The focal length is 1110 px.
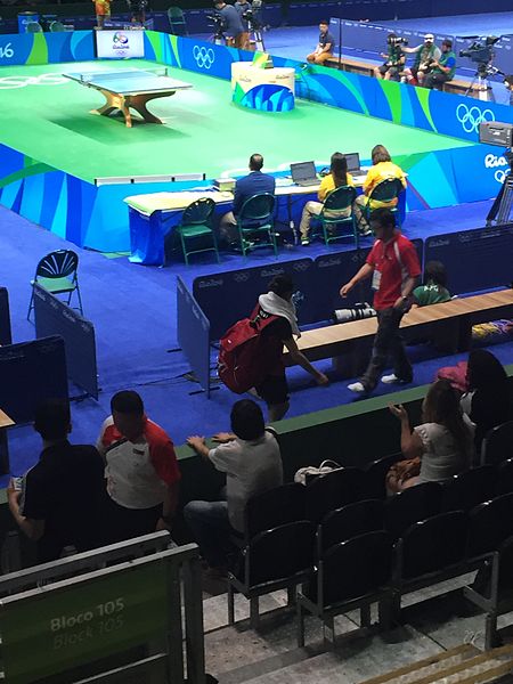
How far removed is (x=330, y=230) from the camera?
14.1 meters

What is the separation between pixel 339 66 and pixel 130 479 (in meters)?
19.4

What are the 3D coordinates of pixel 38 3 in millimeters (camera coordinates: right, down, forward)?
(-5941, -9198, 30203)

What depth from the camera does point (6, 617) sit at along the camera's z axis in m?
4.07

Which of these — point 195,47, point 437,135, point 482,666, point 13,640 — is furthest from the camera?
point 195,47

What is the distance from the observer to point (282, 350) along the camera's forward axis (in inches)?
326

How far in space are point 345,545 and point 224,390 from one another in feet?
14.6

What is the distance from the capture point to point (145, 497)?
19.1 feet

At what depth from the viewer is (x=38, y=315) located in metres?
10.1

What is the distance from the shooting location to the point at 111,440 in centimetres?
605

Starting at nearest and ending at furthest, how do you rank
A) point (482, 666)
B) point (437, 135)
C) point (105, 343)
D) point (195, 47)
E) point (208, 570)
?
point (482, 666) < point (208, 570) < point (105, 343) < point (437, 135) < point (195, 47)

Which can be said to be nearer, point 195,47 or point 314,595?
point 314,595

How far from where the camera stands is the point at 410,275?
29.8 ft

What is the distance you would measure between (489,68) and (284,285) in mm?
14878

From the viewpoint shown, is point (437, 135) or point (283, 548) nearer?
point (283, 548)

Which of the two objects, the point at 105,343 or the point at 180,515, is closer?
the point at 180,515

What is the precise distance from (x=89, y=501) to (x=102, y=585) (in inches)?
47.5

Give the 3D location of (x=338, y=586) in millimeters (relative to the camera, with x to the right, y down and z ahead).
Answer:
(406, 1219, 5531)

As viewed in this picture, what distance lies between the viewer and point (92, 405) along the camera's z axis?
372 inches

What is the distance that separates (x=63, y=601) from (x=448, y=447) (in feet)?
9.49

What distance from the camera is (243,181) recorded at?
13086mm

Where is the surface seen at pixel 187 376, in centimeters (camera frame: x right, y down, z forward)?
(-62, 31, 1001)

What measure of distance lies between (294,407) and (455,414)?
3.29 meters
